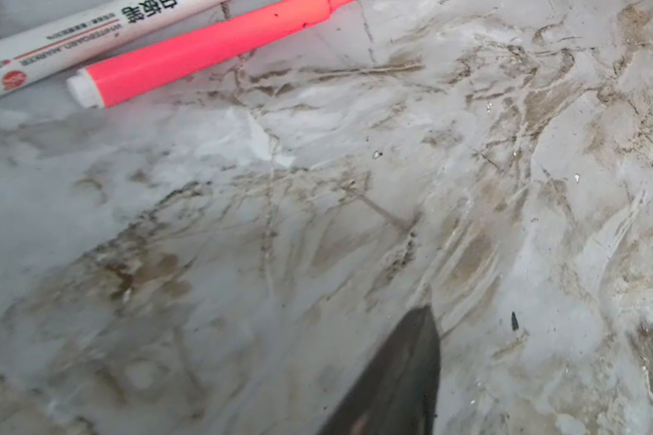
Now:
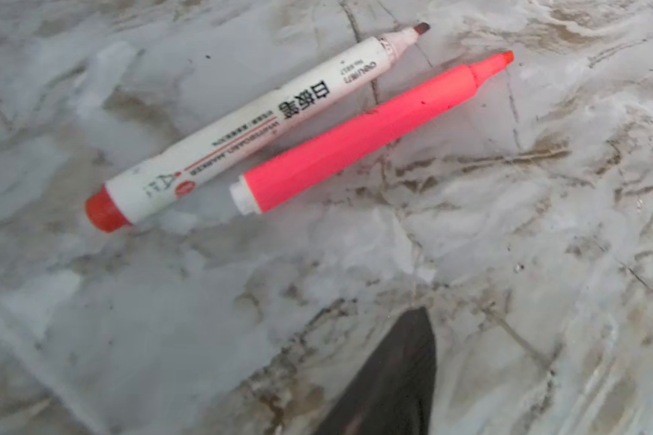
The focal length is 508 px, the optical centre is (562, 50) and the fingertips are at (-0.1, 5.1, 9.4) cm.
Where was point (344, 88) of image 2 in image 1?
[193, 3]
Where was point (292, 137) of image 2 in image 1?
[137, 43]
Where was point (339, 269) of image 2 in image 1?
[191, 157]
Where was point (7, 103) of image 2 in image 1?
out of view
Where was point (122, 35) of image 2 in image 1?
out of view
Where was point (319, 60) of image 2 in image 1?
out of view
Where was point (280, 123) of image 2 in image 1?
[124, 27]
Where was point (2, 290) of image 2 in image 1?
out of view
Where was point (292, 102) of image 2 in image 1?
[137, 7]
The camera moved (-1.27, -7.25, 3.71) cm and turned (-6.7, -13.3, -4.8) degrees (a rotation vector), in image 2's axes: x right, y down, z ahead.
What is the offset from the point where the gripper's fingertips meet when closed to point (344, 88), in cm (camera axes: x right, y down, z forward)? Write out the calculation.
Same point in image 1: (193, 3)
Lens distortion: small
Without the rotation = (193, 3) rotated by (6.7, 13.3, 4.8) degrees = (351, -71)
Shift in y = -71 - 88 = -159 px
Pixels from centre = -71 - 50 = -121 px
Depth = (focal length × move down - pixels from centre × move ahead) / shift = (508 × (-7.25) - (-121) × 3.71) / (-159) = (-3683 - (-448.91)) / (-159) = -3234.09 / (-159) = 20.3 cm
Right of the camera = (x - centre x) × depth / focal length = (344 - 562) × 20.3 / 508 = -8.7 cm
Down from the camera = (y - centre y) × depth / focal length = (88 - 50) × 20.3 / 508 = 1.5 cm
From the fingertips = (right, down, depth) - fingertips = (-8.7, 1.5, 20.3) - (-0.1, 5.1, 9.4) = (-8.6, -3.6, 10.9) cm
Between the fingers? no
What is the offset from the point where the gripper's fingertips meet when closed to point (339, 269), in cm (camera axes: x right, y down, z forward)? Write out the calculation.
Same point in image 1: (191, 157)
Lens distortion: small
Without the rotation = (191, 157) rotated by (6.7, 13.3, 4.8) degrees = (347, 64)
Shift in y = 64 - 269 = -205 px
Pixels from centre = 64 - 50 = 14 px
Depth = (focal length × move down - pixels from centre × move ahead) / shift = (508 × (-7.25) - 14 × 3.71) / (-205) = (-3683 - 51.94) / (-205) = -3734.94 / (-205) = 18.2 cm
Right of the camera ≈ -8.0 cm
Down from the camera ≈ 7.3 cm
From the fingertips = (right, down, depth) - fingertips = (-8.0, 7.3, 18.2) - (-0.1, 5.1, 9.4) = (-7.9, 2.2, 8.8) cm
Between the fingers? no
